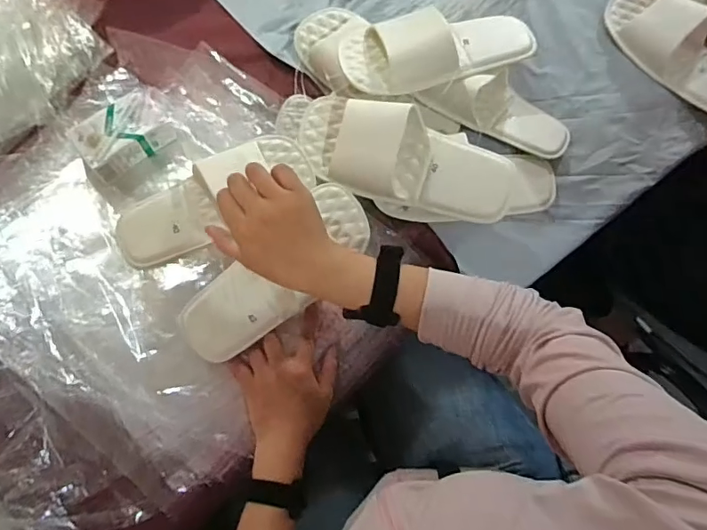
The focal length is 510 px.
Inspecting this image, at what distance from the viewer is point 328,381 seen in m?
0.559

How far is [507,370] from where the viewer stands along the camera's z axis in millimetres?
435

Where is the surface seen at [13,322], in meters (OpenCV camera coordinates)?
(-0.339, 0.057, 0.506)

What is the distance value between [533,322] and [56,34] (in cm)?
67.6

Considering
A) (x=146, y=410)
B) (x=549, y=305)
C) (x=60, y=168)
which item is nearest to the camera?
(x=549, y=305)

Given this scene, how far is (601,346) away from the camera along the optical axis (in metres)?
0.392

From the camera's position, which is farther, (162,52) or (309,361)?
(162,52)

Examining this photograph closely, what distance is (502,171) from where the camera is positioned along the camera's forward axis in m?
0.563

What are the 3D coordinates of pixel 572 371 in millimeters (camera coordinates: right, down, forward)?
(160, 78, 371)

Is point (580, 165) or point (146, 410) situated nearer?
point (146, 410)

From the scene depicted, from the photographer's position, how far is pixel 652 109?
665 millimetres

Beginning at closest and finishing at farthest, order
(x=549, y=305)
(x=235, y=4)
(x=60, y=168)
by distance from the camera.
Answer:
(x=549, y=305) < (x=60, y=168) < (x=235, y=4)

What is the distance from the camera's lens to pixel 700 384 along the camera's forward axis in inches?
28.78

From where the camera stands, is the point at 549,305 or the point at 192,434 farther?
the point at 192,434

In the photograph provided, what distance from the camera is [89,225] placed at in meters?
0.587

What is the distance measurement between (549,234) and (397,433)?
313 mm

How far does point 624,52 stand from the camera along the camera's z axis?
677 mm

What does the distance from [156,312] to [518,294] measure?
1.232ft

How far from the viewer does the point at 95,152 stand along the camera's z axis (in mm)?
597

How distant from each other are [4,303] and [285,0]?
0.524 metres

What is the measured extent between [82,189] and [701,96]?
78.1 centimetres

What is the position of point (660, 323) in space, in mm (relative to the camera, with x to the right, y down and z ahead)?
(466, 88, 770)

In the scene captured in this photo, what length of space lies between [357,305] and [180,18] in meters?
0.505
